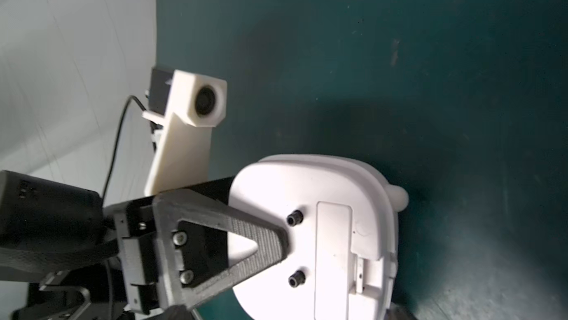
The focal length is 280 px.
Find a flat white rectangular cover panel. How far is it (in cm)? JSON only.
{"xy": [333, 262], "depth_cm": 12.7}
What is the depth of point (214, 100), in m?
0.161
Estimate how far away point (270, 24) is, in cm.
25.2
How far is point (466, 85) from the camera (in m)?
0.127
